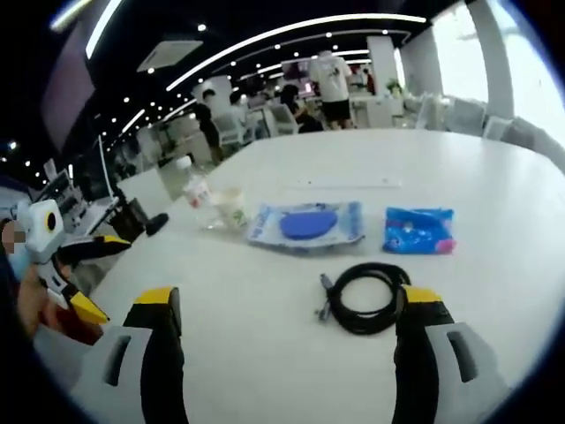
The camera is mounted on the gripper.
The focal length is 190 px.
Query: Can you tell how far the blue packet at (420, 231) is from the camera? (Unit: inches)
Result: About 9.5 in.
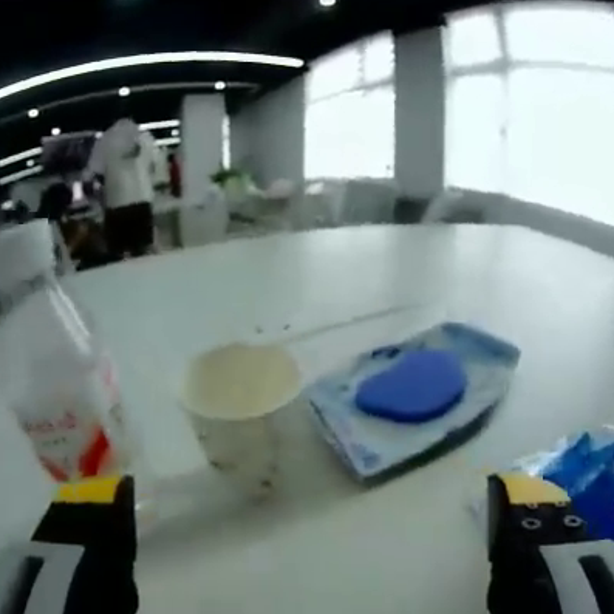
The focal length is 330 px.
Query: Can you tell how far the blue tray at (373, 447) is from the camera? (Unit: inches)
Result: About 8.4 in.
